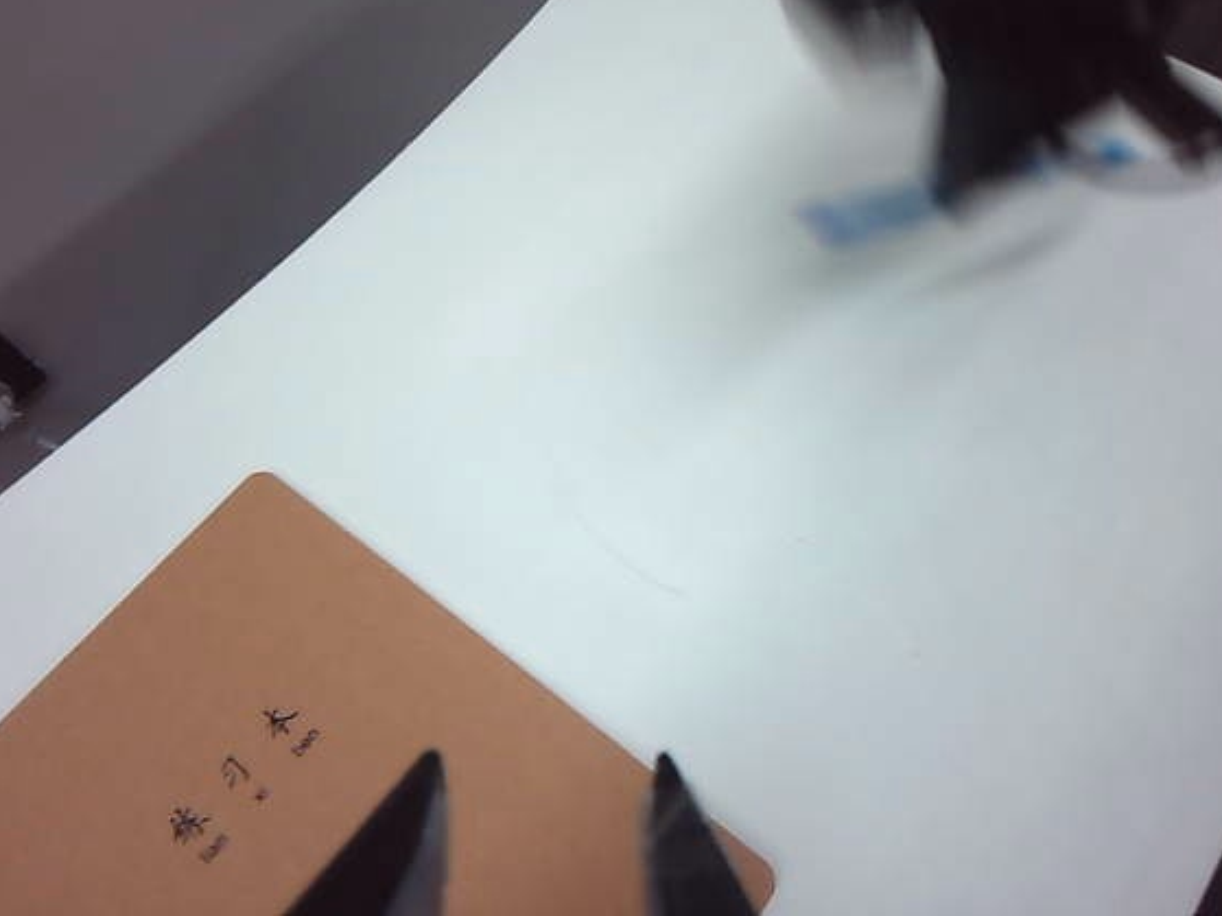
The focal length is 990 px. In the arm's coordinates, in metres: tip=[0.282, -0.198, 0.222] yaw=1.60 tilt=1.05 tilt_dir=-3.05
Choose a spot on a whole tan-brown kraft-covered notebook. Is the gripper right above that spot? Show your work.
Whole tan-brown kraft-covered notebook: at (213, 742)
Going straight down, the gripper lands: below the image
Gap right in the image ~ -0.167 m
Gap up in the image ~ 0.057 m
Image right, in the arm's axes = (cos(yaw), sin(yaw)) = (cos(1.60), sin(1.60)) = (-0.029, 1.000)
Image up, in the arm's axes = (-sin(yaw), cos(yaw)) = (-1.000, -0.029)
Move = gap right * image right + gap up * image up = -0.167 * (-0.029, 1.000) + 0.057 * (-1.000, -0.029) = (-0.052, -0.169) m
Target = tip + move = (0.282, -0.198) + (-0.052, -0.169) = (0.230, -0.367) m
Length of the move = sqrt((-0.052)**2 + (-0.169)**2) = 0.177 m
Lined up (within 0.02 m)? 0.177 >= 0.02, so no
